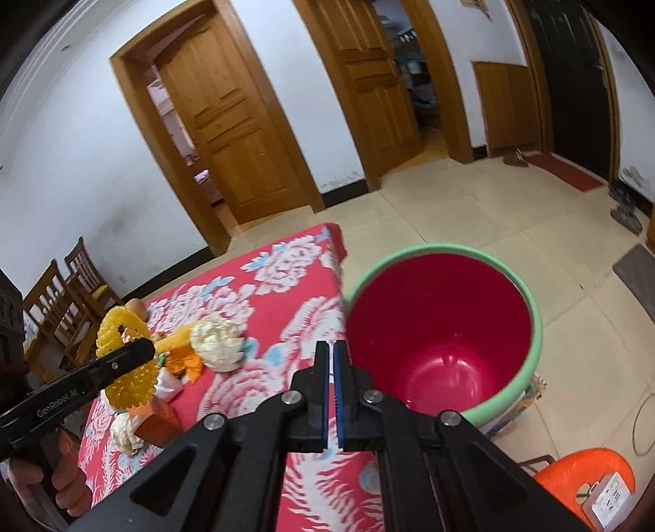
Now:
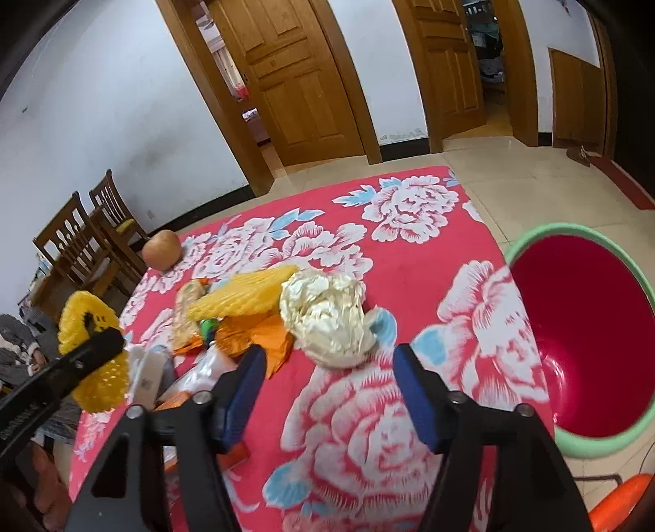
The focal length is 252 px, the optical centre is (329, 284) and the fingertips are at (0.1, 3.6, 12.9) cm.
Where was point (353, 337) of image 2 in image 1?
[225, 353]
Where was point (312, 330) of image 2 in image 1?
[202, 350]
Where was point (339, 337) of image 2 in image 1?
[216, 353]
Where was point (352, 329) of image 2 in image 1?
[225, 349]
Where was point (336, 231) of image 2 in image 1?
[238, 291]
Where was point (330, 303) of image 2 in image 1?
[215, 336]
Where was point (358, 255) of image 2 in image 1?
[246, 306]
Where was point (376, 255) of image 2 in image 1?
[256, 304]
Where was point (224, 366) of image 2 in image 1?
[169, 379]
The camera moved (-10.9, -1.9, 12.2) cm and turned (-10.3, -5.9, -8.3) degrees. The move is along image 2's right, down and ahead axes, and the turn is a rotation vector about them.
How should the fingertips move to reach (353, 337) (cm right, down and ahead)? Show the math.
Match in image 1: (225, 353)
Lens distortion: too large to triangulate
Estimated depth ≈ 15.1 cm
Right of the camera = (x − centre x) × depth / focal length = (353 − 329) × 15.1 / 252 = 1.4 cm
Down from the camera = (y − centre y) × depth / focal length = (337 − 284) × 15.1 / 252 = 3.2 cm
Offset = (right, down, depth) − fingertips = (1.4, 3.2, 15.1) − (0.1, 3.6, 12.9) = (1.3, -0.4, 2.2) cm
Would the fingertips close on that exact spot? no
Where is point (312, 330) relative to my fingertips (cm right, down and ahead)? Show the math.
Match in image 1: (202, 350)
Lens distortion: too large to triangulate
Estimated depth ≈ 14.7 cm
Right of the camera = (x − centre x) × depth / focal length = (312 − 329) × 14.7 / 252 = -1.0 cm
Down from the camera = (y − centre y) × depth / focal length = (330 − 284) × 14.7 / 252 = 2.7 cm
Offset = (right, down, depth) − fingertips = (-1.0, 2.7, 14.7) − (0.1, 3.6, 12.9) = (-1.1, -0.9, 1.8) cm
Would the fingertips close on that exact spot? no
